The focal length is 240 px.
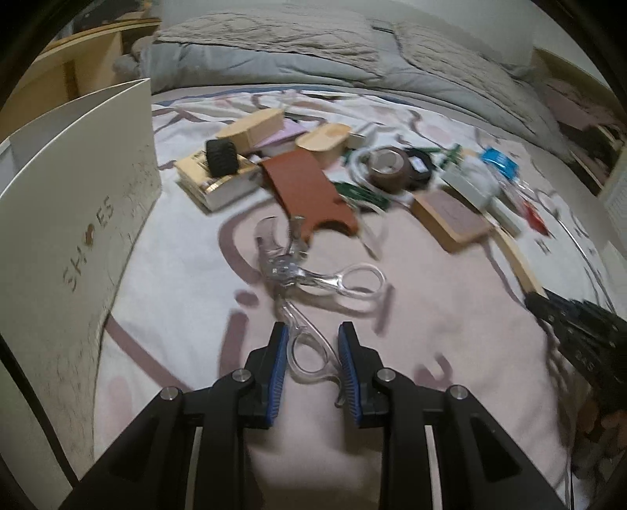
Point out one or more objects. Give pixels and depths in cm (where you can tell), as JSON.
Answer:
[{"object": "white shoe box", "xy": [75, 220]}, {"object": "eyelash curler", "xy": [302, 271], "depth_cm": 14.0}]

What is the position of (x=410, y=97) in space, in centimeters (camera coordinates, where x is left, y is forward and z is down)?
(-31.2, 56.8, -53.6)

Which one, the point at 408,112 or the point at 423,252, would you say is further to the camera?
the point at 408,112

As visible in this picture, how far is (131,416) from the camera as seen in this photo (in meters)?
0.084

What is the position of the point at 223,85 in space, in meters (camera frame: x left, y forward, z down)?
(0.236, 0.479, -0.493)

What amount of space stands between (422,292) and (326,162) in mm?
157

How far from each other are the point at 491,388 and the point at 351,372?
0.105m

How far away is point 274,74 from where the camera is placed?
47.9 cm

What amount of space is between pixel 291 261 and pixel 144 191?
0.143 meters

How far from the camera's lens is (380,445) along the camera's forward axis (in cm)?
9.1

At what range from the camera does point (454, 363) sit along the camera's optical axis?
0.384 feet

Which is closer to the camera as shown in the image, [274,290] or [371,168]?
[274,290]

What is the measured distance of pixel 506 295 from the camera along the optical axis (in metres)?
0.150

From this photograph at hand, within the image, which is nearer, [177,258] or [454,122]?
[177,258]

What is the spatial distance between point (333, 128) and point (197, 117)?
8.12 inches

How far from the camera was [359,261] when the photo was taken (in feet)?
0.524

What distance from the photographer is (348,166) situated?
0.232 m

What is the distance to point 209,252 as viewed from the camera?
0.511ft
